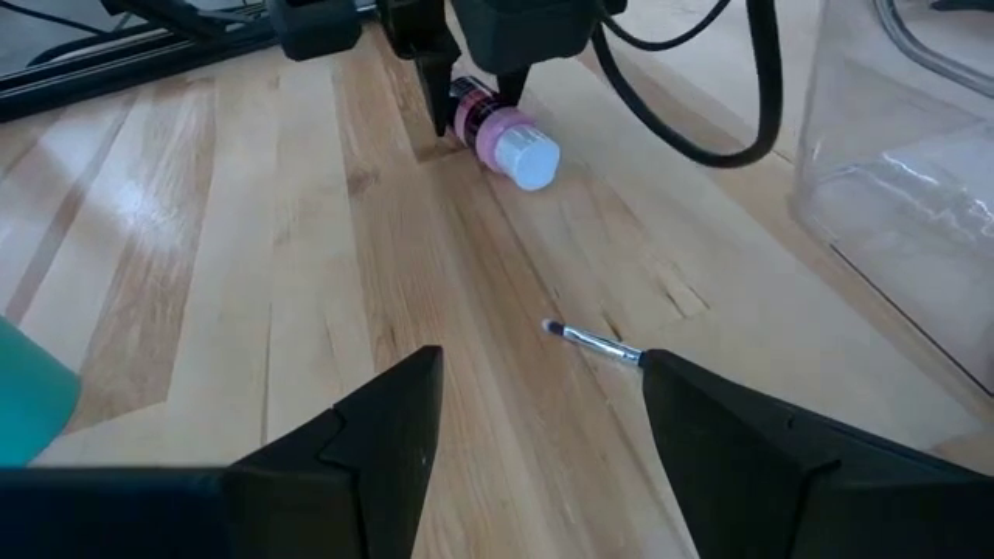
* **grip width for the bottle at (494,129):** 3.0 cm
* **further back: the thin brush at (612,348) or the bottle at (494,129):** The bottle
